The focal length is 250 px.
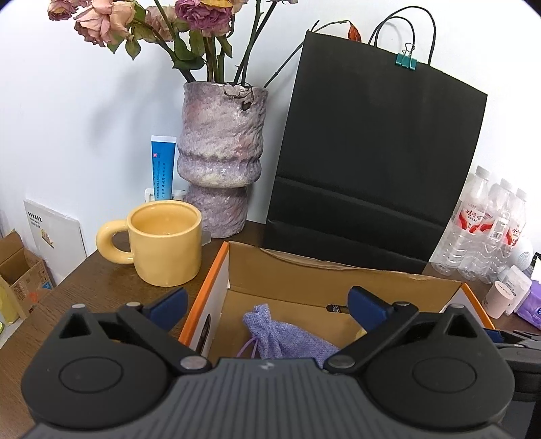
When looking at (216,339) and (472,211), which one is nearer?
(216,339)

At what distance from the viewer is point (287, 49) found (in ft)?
1.122

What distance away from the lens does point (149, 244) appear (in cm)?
26.0

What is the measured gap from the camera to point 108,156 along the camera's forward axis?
0.501 m

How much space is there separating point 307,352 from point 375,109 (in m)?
0.280

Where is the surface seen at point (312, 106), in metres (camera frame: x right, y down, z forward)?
(0.054, -0.146, 0.277)

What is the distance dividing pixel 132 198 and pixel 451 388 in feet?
2.069

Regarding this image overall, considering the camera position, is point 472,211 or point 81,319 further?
point 472,211

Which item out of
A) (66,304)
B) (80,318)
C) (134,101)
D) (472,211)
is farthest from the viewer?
(134,101)

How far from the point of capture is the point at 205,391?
0.047 meters

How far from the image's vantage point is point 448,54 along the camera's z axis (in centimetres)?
27.8

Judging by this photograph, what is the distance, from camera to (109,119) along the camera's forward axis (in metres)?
0.458

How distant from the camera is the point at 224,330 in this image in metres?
0.251

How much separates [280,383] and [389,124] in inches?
11.93

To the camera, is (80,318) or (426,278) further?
(426,278)

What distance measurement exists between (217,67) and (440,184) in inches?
12.76

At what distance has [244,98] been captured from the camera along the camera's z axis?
298mm

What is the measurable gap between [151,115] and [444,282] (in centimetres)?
58.5

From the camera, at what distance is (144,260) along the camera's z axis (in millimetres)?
275

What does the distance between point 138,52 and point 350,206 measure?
339mm

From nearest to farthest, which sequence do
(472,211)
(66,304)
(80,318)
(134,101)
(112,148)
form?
(80,318) → (66,304) → (472,211) → (134,101) → (112,148)

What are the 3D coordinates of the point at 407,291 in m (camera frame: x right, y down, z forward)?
(0.179, 0.083, 0.282)

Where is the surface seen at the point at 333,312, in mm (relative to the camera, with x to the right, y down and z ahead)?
(82, 107, 298)
